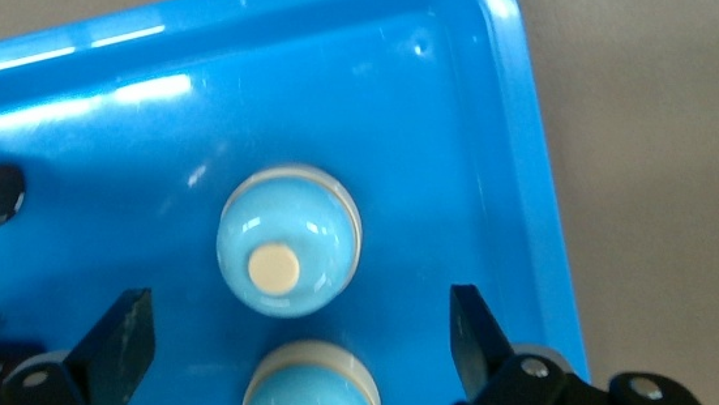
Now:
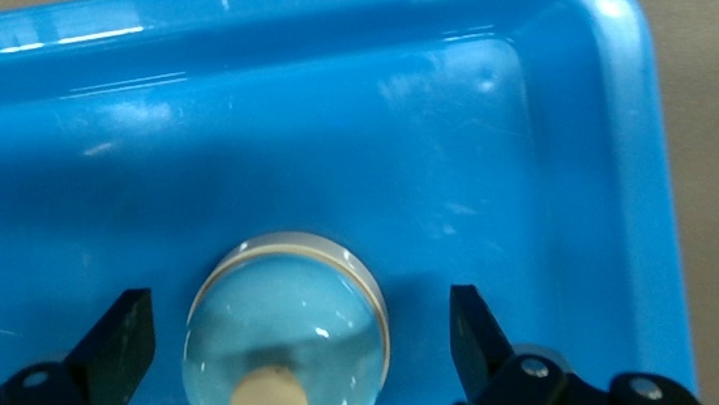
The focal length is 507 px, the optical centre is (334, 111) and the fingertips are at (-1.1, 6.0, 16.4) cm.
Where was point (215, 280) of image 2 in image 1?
[237, 197]
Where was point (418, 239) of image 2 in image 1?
[380, 174]
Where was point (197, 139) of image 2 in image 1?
[217, 103]
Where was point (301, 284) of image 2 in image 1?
[296, 195]
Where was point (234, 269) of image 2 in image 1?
[249, 189]
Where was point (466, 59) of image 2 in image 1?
[406, 34]
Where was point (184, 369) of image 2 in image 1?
[218, 254]
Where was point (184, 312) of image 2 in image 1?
[217, 225]
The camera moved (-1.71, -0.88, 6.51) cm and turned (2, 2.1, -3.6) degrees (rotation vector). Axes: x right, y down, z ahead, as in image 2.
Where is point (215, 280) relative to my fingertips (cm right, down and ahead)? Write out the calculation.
Same point in image 1: (237, 197)
Lens distortion: small
With the camera's turn undone = (237, 197) rotated by (-2, -2.1, 3.6) degrees = (211, 209)
Parallax in y = 209 - 280 = -71 px
Pixels from centre = 209 - 111 = 98 px
Depth = (focal length * move down - pixels from centre * move ahead) / parallax = (507 * (-0.88) - 98 * 6.51) / (-71) = (-446.16 - 637.98) / (-71) = -1084.14 / (-71) = 15.3 cm
Right of the camera = (x - centre x) * depth / focal length = (215 - 334) * 15.3 / 507 = -3.6 cm
Down from the camera = (y - centre y) * depth / focal length = (280 - 111) * 15.3 / 507 = 5.1 cm
Offset = (right, down, depth) - fingertips = (-3.6, 5.1, 15.3) - (-1.1, 6.0, 16.4) = (-2.5, -0.9, -1.1) cm
Between the fingers? maybe
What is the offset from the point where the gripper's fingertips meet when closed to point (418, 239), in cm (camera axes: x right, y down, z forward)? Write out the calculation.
Same point in image 1: (380, 174)
Lens distortion: small
With the camera's turn undone = (380, 174) rotated by (-2, -2.1, 3.6) degrees = (357, 194)
Parallax in x = 357 - 418 = -61 px
Pixels from centre = 357 - 334 = 23 px
Depth = (focal length * move right - pixels from centre * move ahead) / parallax = (507 * (-1.71) - 23 * 6.51) / (-61) = (-866.97 - 149.73) / (-61) = -1016.7 / (-61) = 16.7 cm
Right of the camera = (x - centre x) * depth / focal length = (418 - 334) * 16.7 / 507 = 2.8 cm
Down from the camera = (y - centre y) * depth / focal length = (239 - 111) * 16.7 / 507 = 4.2 cm
Offset = (right, down, depth) - fingertips = (2.8, 4.2, 16.7) - (-1.1, 6.0, 16.4) = (3.9, -1.8, 0.3) cm
Between the fingers? maybe
